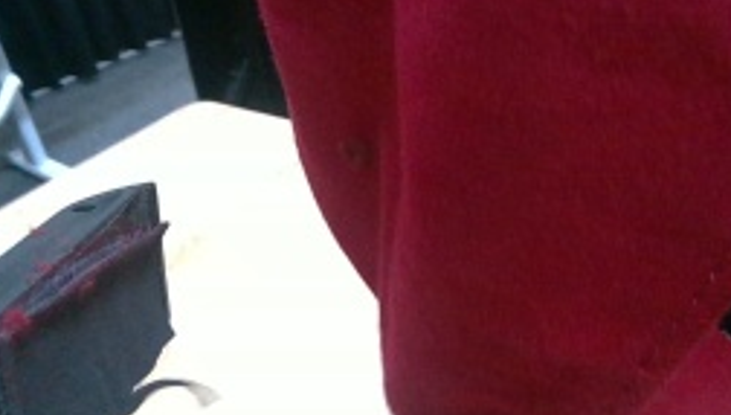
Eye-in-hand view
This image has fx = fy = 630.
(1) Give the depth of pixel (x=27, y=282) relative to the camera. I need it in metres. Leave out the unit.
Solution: 0.07
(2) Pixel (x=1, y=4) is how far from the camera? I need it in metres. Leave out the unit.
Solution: 2.04
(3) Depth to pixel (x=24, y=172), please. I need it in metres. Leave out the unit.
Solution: 1.84
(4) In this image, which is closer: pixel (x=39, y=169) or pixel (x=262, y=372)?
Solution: pixel (x=262, y=372)
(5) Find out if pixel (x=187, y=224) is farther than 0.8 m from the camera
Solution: No
